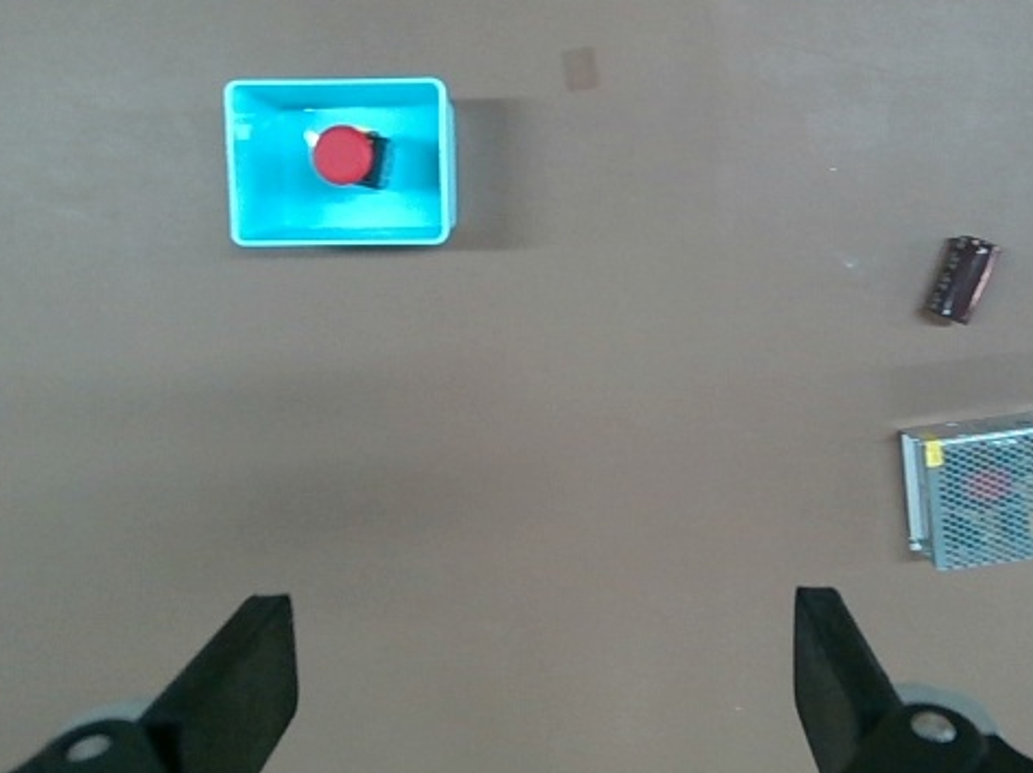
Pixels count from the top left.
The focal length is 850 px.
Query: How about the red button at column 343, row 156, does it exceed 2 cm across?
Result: Yes
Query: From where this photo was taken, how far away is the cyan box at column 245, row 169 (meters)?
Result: 0.568 m
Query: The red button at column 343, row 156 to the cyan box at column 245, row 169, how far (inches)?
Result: 3.0 in
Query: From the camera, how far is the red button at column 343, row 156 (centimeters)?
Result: 54.5 cm
